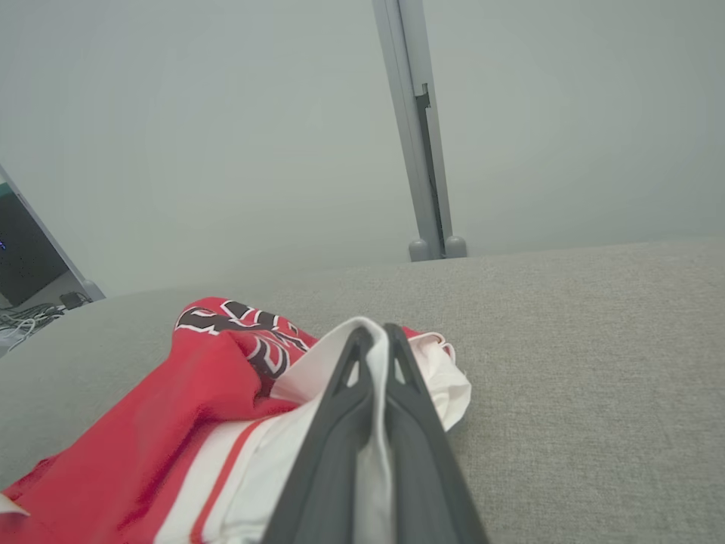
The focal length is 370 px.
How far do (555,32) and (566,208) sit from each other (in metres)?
0.26

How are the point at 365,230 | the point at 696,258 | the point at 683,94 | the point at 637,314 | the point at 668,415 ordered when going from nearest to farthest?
the point at 668,415, the point at 637,314, the point at 696,258, the point at 683,94, the point at 365,230

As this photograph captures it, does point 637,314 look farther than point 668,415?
Yes

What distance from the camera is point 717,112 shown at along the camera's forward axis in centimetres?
50.4

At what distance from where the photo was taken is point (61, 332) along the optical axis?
512 millimetres

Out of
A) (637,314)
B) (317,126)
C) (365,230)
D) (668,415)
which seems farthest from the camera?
(365,230)

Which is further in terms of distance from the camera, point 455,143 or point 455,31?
point 455,143

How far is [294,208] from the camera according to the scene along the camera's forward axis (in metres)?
0.78

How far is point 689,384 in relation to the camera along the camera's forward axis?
197mm

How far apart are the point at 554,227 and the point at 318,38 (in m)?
0.50

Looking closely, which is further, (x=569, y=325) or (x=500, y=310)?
(x=500, y=310)

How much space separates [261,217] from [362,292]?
50.3 centimetres

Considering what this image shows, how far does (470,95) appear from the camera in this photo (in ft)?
1.92

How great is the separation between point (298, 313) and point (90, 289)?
100.6 centimetres

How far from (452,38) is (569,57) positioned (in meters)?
0.16

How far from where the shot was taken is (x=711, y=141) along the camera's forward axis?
0.52 m

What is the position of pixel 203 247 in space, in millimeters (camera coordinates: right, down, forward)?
(-379, -57, 903)

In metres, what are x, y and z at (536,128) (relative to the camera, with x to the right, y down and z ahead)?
(0.266, -0.220, 0.582)

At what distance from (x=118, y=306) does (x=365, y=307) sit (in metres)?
0.40

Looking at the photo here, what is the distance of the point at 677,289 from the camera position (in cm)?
27.1

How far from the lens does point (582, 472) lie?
17.1 centimetres

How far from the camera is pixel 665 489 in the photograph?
15.5cm

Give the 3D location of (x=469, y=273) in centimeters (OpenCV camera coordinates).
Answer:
(10.5, 0.1, 36.8)
